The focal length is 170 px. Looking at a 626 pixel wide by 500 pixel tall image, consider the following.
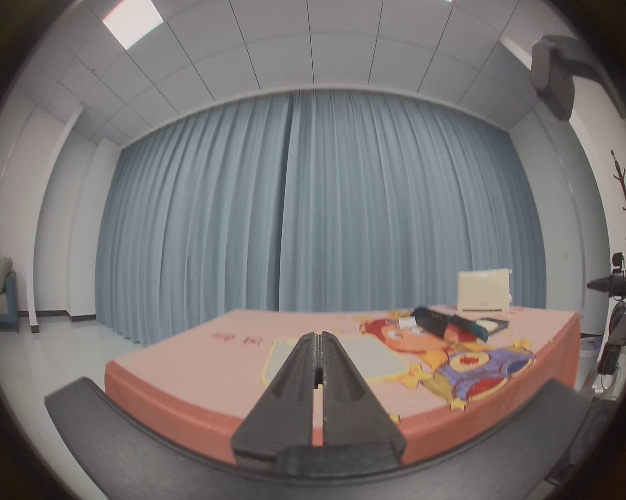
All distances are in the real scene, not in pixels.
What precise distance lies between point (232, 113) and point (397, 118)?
181.0 cm

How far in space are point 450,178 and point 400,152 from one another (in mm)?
535

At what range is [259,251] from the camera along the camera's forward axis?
4.099ft

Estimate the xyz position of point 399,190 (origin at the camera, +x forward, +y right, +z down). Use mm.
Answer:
(1264, 712, -490)

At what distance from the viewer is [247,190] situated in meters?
1.332

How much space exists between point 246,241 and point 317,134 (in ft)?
3.714

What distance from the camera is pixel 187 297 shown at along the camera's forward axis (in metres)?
1.248

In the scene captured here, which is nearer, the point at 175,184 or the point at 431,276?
the point at 431,276

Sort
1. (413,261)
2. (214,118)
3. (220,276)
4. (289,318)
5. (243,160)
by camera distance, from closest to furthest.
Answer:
(289,318) < (413,261) < (220,276) < (243,160) < (214,118)

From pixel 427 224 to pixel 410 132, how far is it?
3.200ft

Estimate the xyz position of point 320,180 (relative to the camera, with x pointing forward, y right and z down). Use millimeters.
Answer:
(1306, 60, -561)

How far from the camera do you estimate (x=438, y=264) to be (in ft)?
3.855

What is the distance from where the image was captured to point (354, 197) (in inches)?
50.00

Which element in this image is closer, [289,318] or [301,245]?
[289,318]

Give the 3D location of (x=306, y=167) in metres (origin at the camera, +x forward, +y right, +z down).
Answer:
(1.338, -0.055, -0.691)

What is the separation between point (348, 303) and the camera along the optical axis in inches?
46.07

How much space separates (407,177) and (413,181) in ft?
0.217

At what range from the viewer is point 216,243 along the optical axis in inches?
52.06

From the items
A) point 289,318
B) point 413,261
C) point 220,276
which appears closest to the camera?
point 289,318

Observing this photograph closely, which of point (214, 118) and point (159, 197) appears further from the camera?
point (214, 118)

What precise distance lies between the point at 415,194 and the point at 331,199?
720 millimetres

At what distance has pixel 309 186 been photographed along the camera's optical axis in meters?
1.290

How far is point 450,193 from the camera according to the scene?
1233 mm
